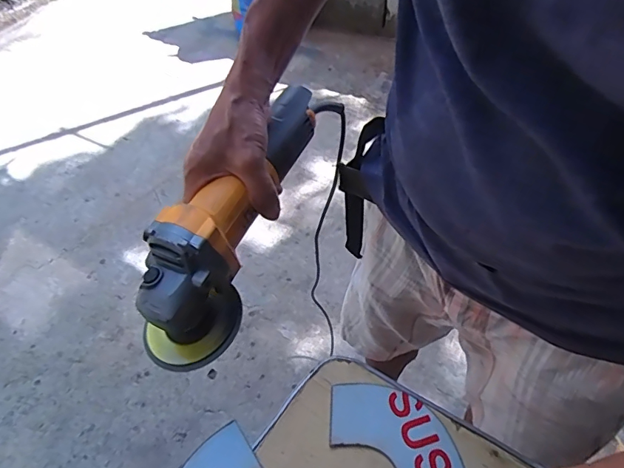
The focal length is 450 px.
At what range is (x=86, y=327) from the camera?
1.310m

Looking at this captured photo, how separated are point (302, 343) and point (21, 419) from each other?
0.747 meters

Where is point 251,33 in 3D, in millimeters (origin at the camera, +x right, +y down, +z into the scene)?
(-54, -176, 392)

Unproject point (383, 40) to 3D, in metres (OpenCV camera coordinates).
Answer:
(0.350, -0.955, 2.209)

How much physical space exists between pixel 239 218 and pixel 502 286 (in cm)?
22.3

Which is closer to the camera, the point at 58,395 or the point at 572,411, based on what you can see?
the point at 572,411

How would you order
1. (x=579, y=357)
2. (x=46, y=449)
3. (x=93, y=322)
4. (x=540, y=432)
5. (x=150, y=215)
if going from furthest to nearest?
(x=150, y=215) → (x=93, y=322) → (x=46, y=449) → (x=540, y=432) → (x=579, y=357)

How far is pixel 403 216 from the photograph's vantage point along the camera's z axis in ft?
1.392

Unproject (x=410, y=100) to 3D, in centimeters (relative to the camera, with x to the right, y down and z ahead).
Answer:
(6.7, -9.2, 30.7)

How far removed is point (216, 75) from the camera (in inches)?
87.89

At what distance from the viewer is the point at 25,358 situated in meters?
1.254

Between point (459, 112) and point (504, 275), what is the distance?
137 millimetres

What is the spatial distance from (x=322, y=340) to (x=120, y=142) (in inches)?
48.52

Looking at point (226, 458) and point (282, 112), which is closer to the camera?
point (226, 458)

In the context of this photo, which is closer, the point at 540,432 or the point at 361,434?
the point at 361,434

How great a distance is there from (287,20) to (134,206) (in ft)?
4.500

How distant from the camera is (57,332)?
1.305 m

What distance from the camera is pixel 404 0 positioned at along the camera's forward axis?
308 mm

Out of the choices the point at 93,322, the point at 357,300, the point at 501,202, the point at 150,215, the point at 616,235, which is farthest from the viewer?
the point at 150,215

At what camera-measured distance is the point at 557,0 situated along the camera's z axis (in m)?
0.196

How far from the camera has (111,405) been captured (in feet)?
3.811

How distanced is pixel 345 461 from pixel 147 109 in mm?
1914

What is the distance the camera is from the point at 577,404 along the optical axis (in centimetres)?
41.9
